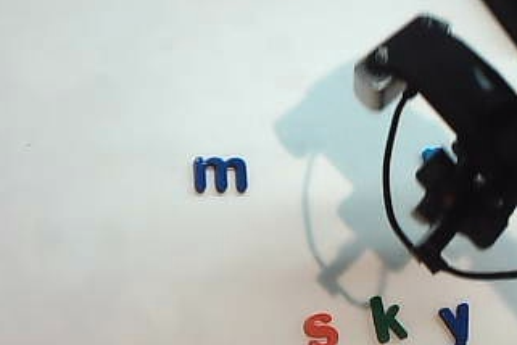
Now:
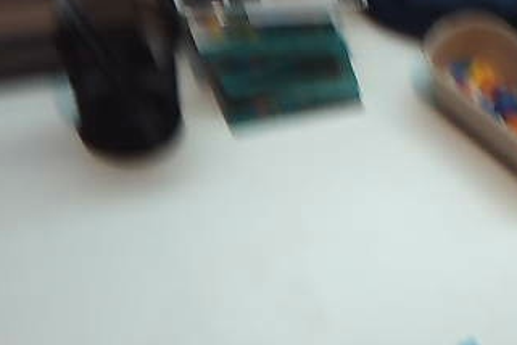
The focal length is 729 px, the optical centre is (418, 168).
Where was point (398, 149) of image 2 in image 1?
out of view
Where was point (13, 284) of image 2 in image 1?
out of view
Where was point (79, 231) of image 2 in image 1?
out of view
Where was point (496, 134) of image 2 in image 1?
out of view
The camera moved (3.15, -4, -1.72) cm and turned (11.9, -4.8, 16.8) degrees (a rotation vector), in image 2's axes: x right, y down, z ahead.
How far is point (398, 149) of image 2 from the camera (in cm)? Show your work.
In image 1: out of view, so can't triangulate
Depth ≈ 68.3 cm
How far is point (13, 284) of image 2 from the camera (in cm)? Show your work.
In image 1: out of view, so can't triangulate
Depth ≈ 52.8 cm
